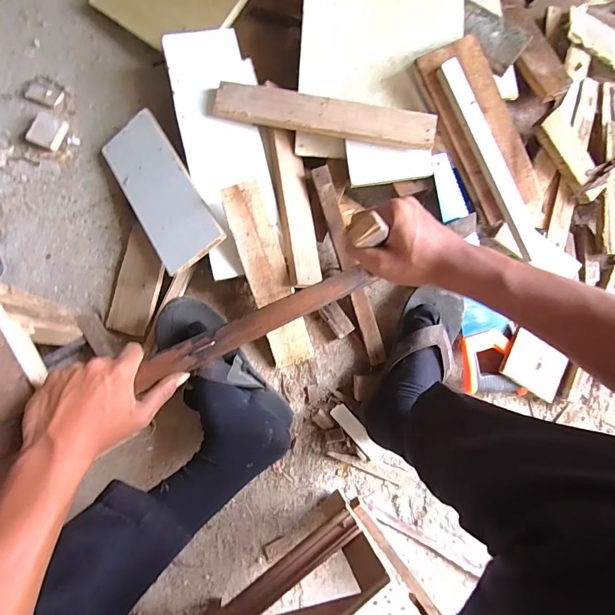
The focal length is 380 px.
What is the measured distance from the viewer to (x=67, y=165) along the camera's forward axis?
0.635 meters

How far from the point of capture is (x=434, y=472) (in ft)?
1.325

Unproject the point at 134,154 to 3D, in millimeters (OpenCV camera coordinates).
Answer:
(-276, -244, 607)

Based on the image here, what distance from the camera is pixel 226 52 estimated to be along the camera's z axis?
0.627m

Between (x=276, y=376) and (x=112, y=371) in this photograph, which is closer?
(x=112, y=371)

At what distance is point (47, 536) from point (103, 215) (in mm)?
492

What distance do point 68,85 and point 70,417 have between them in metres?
0.604

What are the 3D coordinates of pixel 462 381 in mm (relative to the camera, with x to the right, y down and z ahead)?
(280, 134, 687)

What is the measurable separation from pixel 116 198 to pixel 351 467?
602mm

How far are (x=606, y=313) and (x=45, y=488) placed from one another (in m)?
0.454

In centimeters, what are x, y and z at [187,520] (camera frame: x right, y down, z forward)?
(-14.7, 26.2, 46.6)

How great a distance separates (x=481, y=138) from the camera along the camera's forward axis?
2.000 ft

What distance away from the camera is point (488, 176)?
623 millimetres

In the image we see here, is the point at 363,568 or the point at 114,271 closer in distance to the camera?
the point at 363,568

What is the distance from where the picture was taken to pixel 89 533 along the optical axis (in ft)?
1.376

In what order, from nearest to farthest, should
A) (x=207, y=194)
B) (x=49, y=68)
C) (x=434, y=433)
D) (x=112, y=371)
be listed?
(x=112, y=371) < (x=434, y=433) < (x=207, y=194) < (x=49, y=68)

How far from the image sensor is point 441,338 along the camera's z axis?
59.9 cm

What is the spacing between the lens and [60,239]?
618mm

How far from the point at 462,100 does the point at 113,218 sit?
591 mm

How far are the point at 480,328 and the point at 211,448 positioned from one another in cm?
49.8

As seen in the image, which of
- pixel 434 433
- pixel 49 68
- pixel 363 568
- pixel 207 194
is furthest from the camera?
pixel 49 68

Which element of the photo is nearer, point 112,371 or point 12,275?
point 112,371

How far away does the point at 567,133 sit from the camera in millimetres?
688
